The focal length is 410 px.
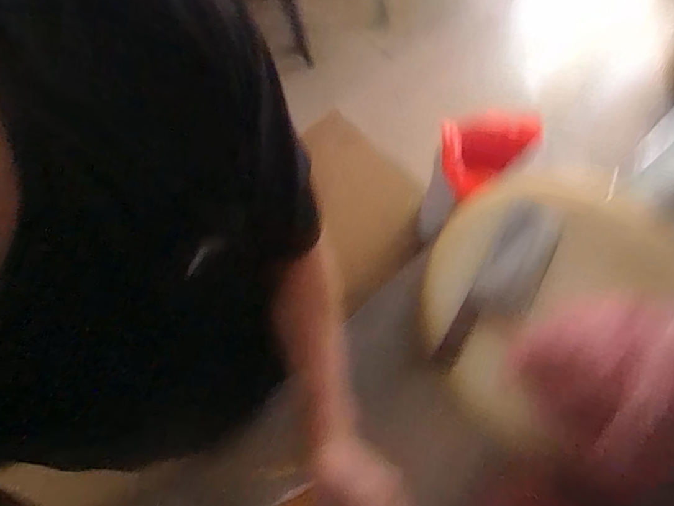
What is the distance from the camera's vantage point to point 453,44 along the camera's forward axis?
2.475 metres

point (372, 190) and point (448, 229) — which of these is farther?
point (372, 190)

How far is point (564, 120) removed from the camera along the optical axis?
87.30 inches

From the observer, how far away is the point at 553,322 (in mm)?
599

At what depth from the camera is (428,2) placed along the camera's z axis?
246.8 cm

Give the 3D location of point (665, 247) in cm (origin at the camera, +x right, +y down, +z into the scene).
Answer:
(44.5, -0.8, 56.5)

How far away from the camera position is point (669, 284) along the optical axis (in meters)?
0.557

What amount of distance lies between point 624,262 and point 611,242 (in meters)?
0.032

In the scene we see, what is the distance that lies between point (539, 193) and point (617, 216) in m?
0.106

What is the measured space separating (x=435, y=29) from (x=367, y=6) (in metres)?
0.832

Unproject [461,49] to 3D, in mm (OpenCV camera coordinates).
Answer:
(741, -1204, 2449)

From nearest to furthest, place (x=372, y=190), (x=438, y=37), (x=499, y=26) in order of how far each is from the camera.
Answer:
(x=372, y=190) < (x=499, y=26) < (x=438, y=37)

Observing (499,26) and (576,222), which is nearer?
(576,222)

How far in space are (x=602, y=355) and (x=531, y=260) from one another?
0.157 m

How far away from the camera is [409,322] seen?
25.69 inches

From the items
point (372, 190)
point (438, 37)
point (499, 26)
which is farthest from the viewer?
point (438, 37)

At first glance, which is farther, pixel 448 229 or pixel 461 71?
pixel 461 71

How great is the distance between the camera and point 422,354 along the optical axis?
0.630 metres

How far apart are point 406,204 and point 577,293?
3.274ft

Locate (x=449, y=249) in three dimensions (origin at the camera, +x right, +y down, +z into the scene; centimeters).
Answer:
(18.1, -0.5, 66.4)

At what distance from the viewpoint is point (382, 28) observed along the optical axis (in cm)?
181.0

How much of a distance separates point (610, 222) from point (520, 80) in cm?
209.5

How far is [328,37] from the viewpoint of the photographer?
1.847 meters
